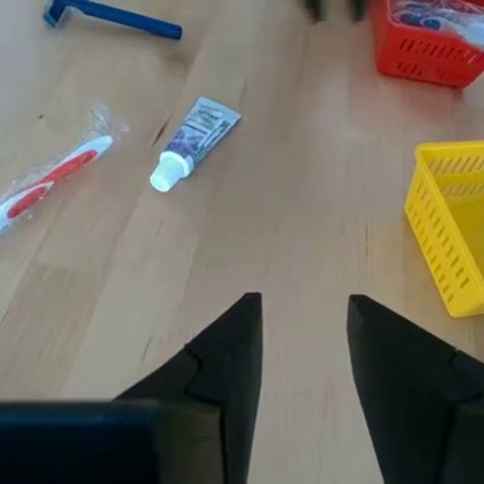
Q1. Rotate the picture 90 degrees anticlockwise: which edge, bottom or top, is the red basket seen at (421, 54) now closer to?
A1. top

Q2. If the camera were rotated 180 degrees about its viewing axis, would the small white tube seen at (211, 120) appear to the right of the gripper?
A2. yes

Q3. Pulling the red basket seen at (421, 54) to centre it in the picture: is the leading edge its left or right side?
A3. left

